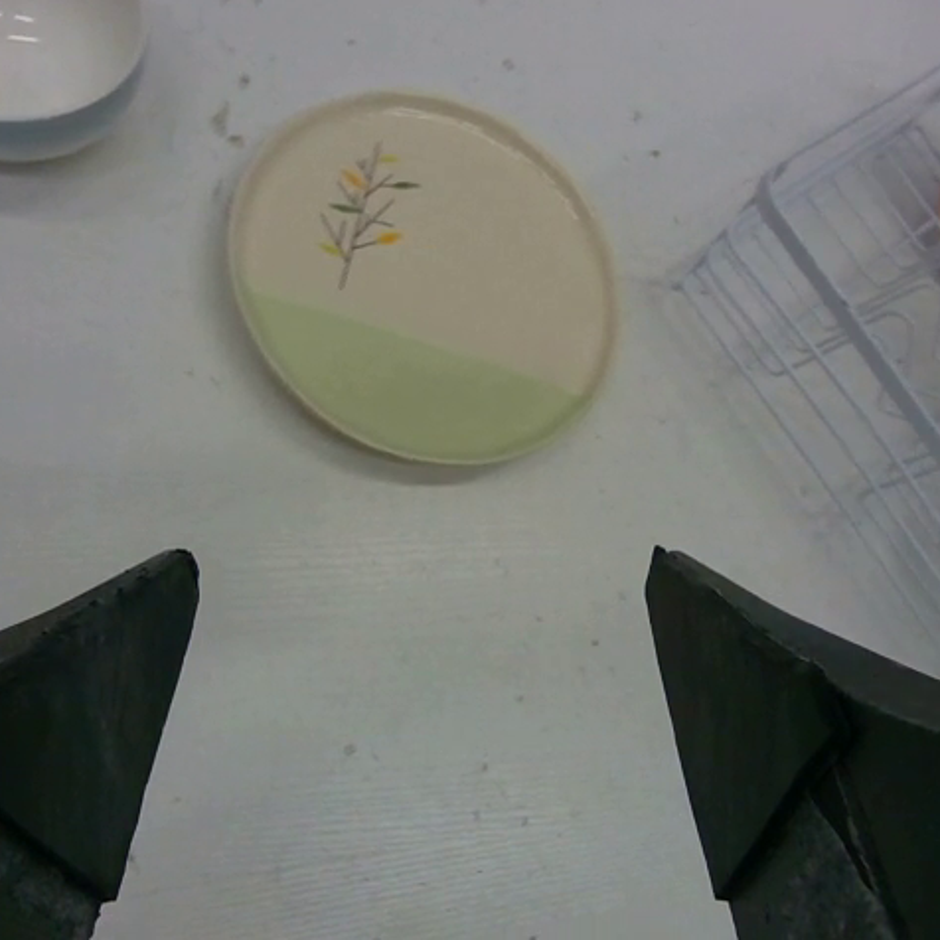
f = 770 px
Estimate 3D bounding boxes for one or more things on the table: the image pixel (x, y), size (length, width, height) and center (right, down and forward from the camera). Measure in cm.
1. beige and green plate: [415, 271]; [20.7, 20.5, 2.0]; [-1.8, -10.4, 40.7] cm

